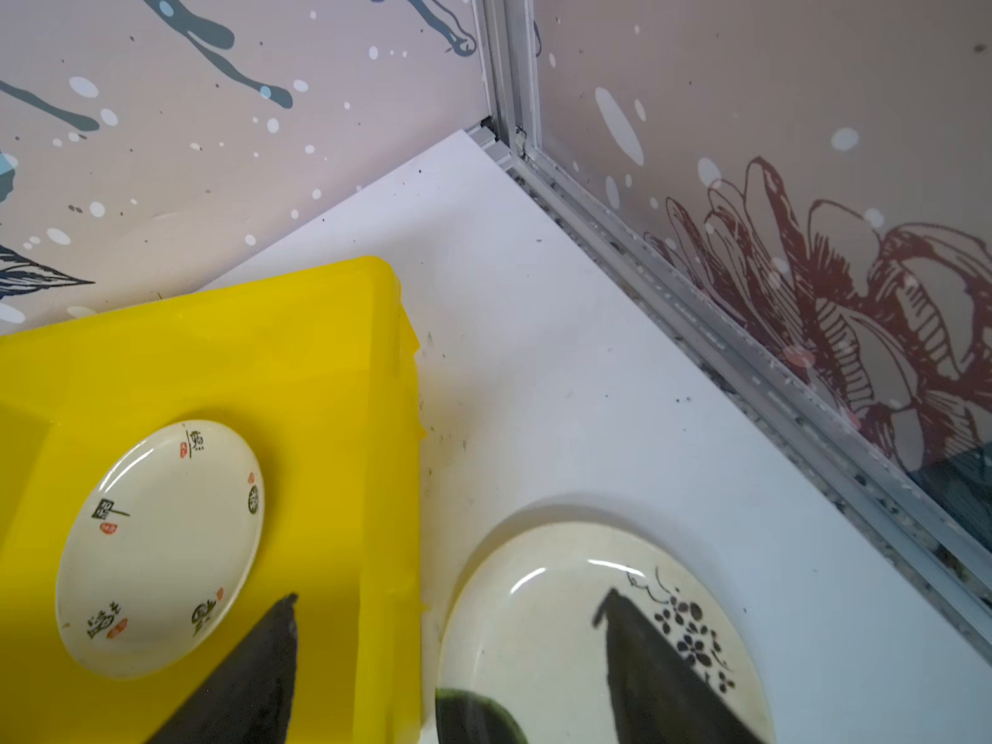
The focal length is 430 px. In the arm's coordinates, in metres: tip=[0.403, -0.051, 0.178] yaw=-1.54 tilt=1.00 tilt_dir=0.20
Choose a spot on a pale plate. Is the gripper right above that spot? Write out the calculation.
Pale plate: at (165, 532)
Spot straight below the gripper: (527, 625)
Gap right in the image ≈ -0.246 m
Gap up in the image ≈ 0.057 m
Image right, in the arm's axes = (cos(yaw), sin(yaw)) = (cos(-1.54), sin(-1.54)) = (0.031, -1.000)
Image up, in the arm's axes = (-sin(yaw), cos(yaw)) = (1.000, 0.031)
Move = gap right · image right + gap up · image up = -0.246 · (0.031, -1.000) + 0.057 · (1.000, 0.031) = (0.049, 0.248) m
New position = tip + move = (0.403, -0.051) + (0.049, 0.248) = (0.452, 0.197) m
Length of the move = √(0.049² + 0.248²) = 0.253 m
Lined up (within 0.02 m)? 0.253 ≥ 0.02, so no
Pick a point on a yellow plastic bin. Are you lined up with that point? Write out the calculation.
Yellow plastic bin: at (0, 429)
Spot straight below the gripper: (527, 625)
Gap right in the image ≈ -0.398 m
Gap up in the image ≈ 0.132 m
Image right, in the arm's axes = (cos(yaw), sin(yaw)) = (cos(-1.54), sin(-1.54)) = (0.031, -1.000)
Image up, in the arm's axes = (-sin(yaw), cos(yaw)) = (1.000, 0.031)
Move = gap right · image right + gap up · image up = -0.398 · (0.031, -1.000) + 0.132 · (1.000, 0.031) = (0.120, 0.402) m
New position = tip + move = (0.403, -0.051) + (0.120, 0.402) = (0.523, 0.351) m
Length of the move = √(0.120² + 0.402²) = 0.420 m
Lined up (within 0.02 m)? 0.420 ≥ 0.02, so no
